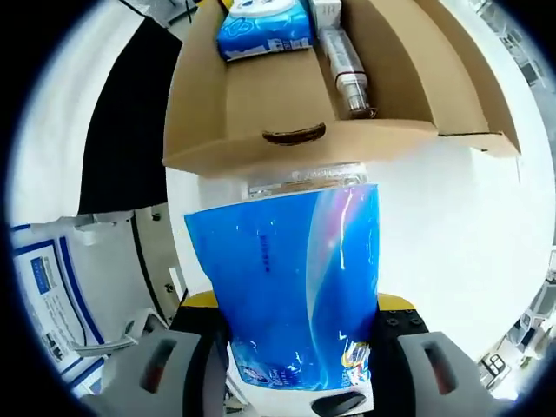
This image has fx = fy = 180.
Find which of the spot at (291, 355) and the spot at (301, 72) lies farther from the camera. spot at (301, 72)
What's the distance from my viewpoint to the spot at (278, 333) (cm)? Number only. 6.9
Relative to the camera, is the spot at (176, 115) farther off than the brown cardboard shoe box at (261, 113)? (yes/no) No.
Let me know the depth of the spot at (406, 210). Measure in cm. Number only. 15.6
Quick one: the spot at (209, 101) or the spot at (265, 244), which is farther out from the camera? spot at (209, 101)
